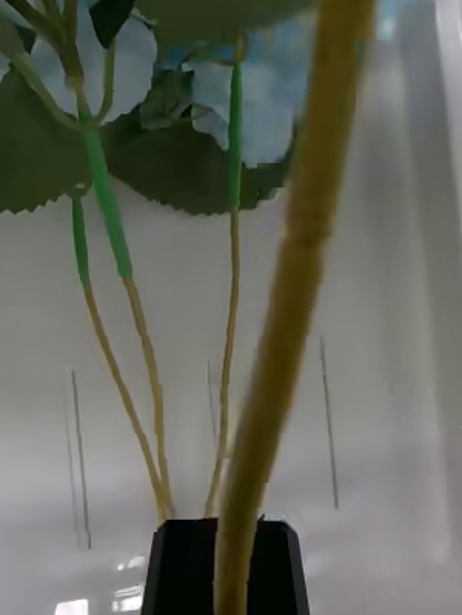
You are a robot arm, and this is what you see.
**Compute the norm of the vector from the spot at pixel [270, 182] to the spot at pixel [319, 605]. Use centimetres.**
Approximately 19.2 cm.

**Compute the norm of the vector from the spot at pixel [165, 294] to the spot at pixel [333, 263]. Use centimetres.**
Approximately 7.7 cm.

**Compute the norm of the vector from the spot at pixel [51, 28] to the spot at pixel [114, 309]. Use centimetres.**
Approximately 12.8 cm.

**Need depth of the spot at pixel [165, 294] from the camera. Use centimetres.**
Approximately 26.1 cm.

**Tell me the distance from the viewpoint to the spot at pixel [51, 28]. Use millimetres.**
Approximately 154 mm.

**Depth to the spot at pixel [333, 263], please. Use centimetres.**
Approximately 27.4 cm.

